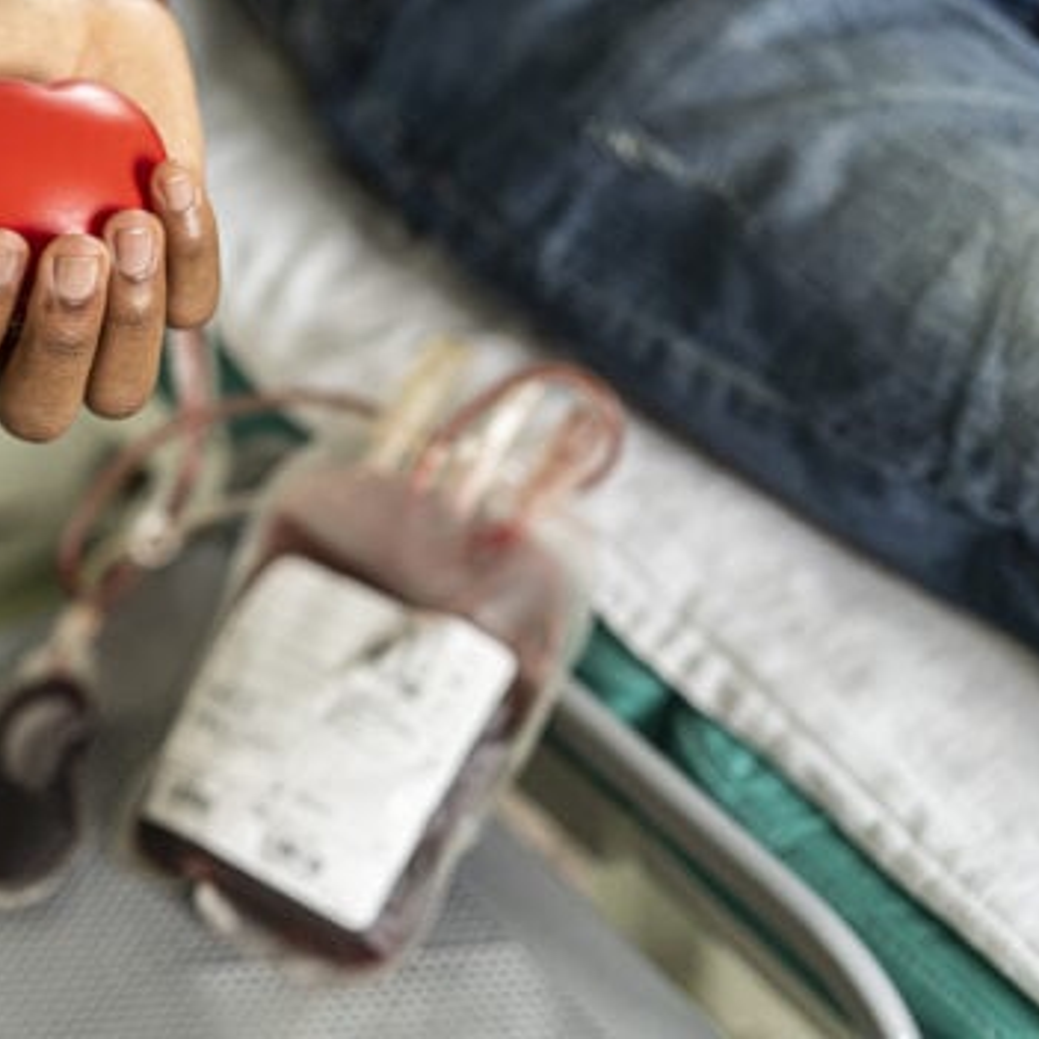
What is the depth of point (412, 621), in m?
0.748
